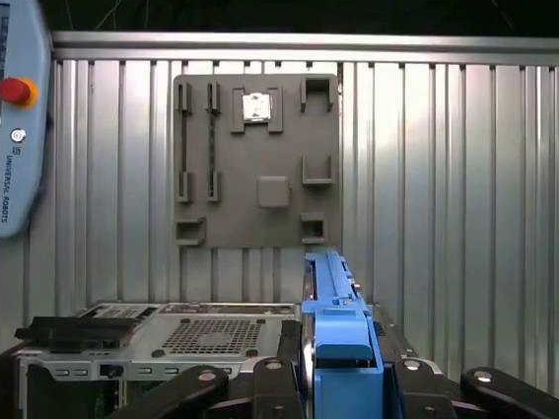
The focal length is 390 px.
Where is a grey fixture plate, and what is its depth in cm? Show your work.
Pixel: (254, 163)
Edges: (255, 73), (257, 247)
Size in pixels = √((257 - 255)² + (247 - 73)²) = 174 px
Real size ≈ 21.8 cm
Depth = focal length × real size / size in pixels = 390 × 21.8 / 174 = 48.9 cm
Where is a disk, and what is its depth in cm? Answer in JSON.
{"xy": [337, 313], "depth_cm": 13.5}
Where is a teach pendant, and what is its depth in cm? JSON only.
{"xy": [13, 113], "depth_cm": 45.6}
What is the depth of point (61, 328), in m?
0.345
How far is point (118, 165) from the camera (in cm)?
49.5
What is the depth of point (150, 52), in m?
0.496
